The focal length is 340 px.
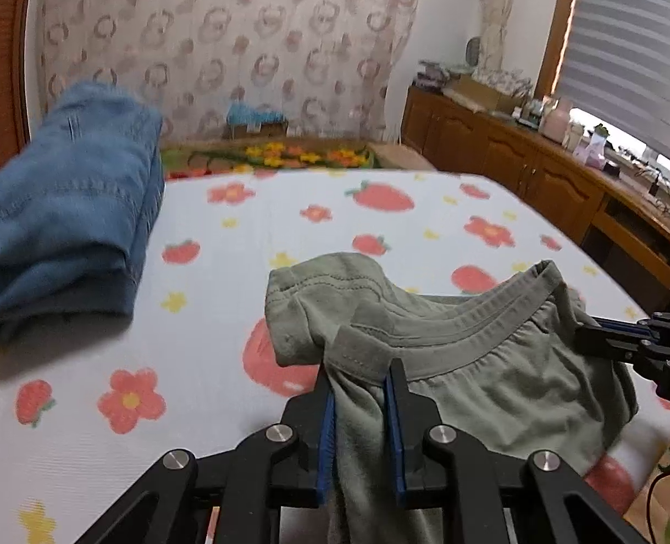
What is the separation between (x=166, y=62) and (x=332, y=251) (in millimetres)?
1842

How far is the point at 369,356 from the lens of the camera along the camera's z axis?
9.3 cm

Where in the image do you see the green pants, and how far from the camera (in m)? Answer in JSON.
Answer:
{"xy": [484, 386], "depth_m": 0.115}

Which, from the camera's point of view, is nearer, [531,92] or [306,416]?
[306,416]

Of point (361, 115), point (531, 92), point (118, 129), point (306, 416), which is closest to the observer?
point (306, 416)

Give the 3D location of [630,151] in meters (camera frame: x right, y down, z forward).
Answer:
(1.466, -0.641, 1.146)

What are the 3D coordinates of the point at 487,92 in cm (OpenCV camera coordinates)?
(81.4, -100.6, 155.3)

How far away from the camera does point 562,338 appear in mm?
136

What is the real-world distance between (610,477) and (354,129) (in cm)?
219.4

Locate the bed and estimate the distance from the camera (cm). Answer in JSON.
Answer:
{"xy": [237, 269], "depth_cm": 25.8}

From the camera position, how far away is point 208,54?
148.9cm

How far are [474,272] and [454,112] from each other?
1.767m

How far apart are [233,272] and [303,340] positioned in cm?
16.5

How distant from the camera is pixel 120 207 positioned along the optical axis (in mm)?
186

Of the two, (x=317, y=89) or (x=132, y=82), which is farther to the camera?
(x=317, y=89)

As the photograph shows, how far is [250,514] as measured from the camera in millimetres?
48

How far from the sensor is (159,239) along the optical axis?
27.7cm

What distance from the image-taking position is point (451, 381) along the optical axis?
11.6 cm

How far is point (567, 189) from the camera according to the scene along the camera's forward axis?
1.171 m

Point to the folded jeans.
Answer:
(61, 215)
